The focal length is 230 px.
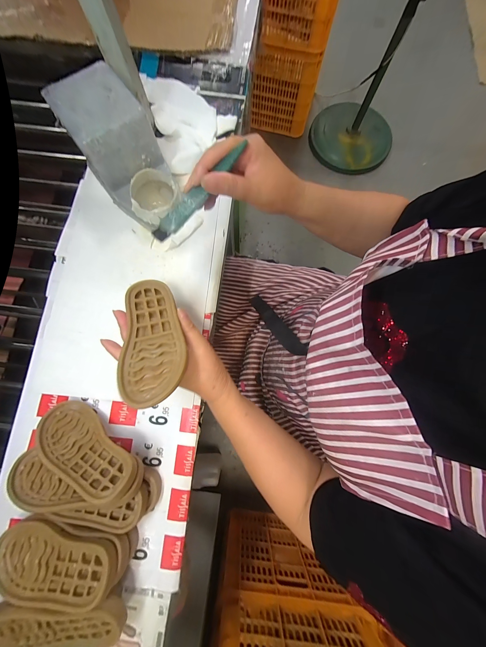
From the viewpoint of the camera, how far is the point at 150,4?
0.49 m

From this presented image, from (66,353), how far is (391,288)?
434 millimetres

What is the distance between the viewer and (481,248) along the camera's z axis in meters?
0.17

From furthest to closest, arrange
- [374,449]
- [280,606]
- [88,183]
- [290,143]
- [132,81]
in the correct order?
[290,143]
[280,606]
[88,183]
[132,81]
[374,449]

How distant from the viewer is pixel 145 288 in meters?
0.29

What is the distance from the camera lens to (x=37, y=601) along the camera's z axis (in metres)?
0.26

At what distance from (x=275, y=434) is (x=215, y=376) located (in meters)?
0.11

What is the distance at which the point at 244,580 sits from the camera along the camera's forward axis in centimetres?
66.3

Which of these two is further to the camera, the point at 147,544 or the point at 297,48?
the point at 297,48

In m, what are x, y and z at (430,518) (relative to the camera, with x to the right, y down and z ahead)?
(0.115, 0.120, 0.141)

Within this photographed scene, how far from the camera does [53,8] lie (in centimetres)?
47.9

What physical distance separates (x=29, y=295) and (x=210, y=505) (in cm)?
88.6

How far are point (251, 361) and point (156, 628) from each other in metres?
0.38

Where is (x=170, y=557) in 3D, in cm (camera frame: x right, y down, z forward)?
(-9.5, 30.9, 30.3)

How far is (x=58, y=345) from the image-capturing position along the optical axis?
0.35m

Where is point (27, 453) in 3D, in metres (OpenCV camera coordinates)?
(-0.280, 0.169, 0.299)

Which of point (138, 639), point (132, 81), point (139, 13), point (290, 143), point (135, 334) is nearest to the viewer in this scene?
point (135, 334)

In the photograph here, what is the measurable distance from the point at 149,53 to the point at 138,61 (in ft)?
0.10

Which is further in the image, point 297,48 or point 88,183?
point 297,48

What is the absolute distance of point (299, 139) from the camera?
1.43 meters

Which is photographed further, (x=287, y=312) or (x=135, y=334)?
(x=287, y=312)

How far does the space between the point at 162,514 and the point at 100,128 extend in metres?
0.51

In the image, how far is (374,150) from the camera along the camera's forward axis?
135.6 cm
